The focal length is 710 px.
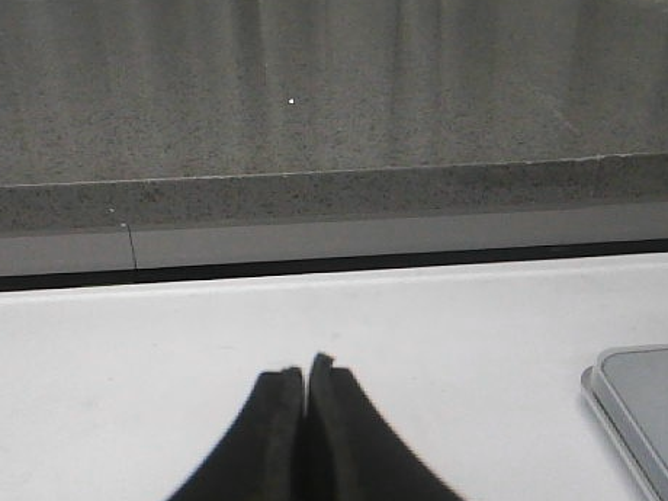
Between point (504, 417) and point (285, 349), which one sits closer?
point (504, 417)

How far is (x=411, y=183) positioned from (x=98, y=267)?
26.7cm

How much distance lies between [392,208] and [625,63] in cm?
36.9

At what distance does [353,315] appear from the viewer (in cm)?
55.4

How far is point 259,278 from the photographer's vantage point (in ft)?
1.958

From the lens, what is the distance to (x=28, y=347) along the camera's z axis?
51.8cm

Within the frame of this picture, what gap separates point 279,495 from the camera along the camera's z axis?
81 millimetres

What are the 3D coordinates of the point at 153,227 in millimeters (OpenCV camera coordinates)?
(-144, -19, 563)

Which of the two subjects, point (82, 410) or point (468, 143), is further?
point (468, 143)

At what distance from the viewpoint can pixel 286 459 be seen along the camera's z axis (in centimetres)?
9.1

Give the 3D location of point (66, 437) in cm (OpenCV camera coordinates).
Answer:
(-16.9, 11.8, 44.5)

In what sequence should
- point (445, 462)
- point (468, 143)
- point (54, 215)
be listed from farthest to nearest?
point (468, 143) → point (54, 215) → point (445, 462)

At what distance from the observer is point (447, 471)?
426mm

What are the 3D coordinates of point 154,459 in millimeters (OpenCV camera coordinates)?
(-109, 127, 430)

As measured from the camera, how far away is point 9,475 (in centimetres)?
41.8

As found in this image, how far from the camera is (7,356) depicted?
0.510 m

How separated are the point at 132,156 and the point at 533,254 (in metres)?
0.351

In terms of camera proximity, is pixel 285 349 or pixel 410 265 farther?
pixel 410 265

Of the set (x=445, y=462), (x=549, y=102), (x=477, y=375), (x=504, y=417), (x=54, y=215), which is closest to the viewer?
(x=445, y=462)

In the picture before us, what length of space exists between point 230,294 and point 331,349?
0.351ft

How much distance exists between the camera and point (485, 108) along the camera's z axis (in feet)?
2.183

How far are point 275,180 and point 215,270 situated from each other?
102 mm

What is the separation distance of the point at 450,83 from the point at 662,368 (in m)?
0.376
